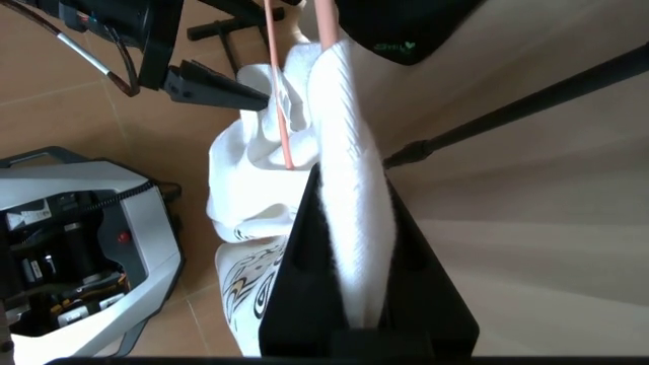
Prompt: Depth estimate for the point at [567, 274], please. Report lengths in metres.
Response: about 0.705 metres

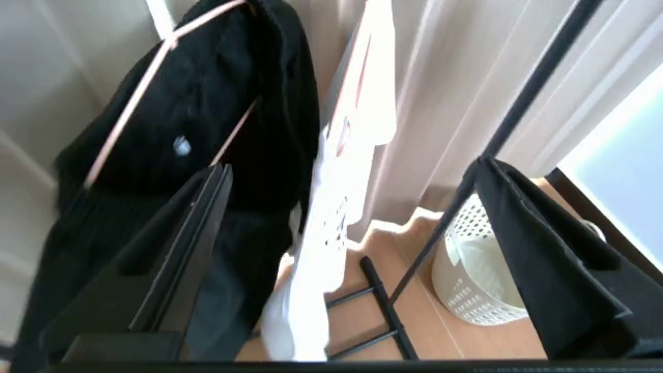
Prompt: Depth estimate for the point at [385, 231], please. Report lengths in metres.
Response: about 1.375 metres

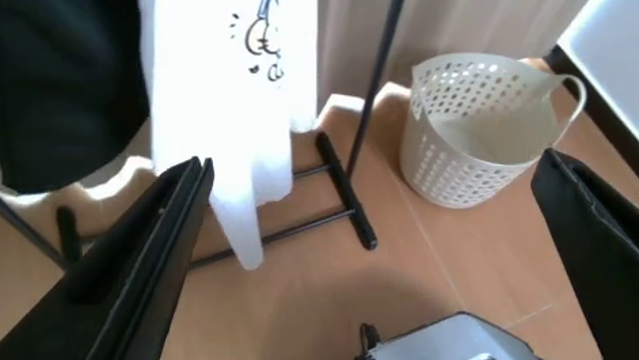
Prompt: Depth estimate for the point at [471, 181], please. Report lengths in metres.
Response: about 1.119 metres

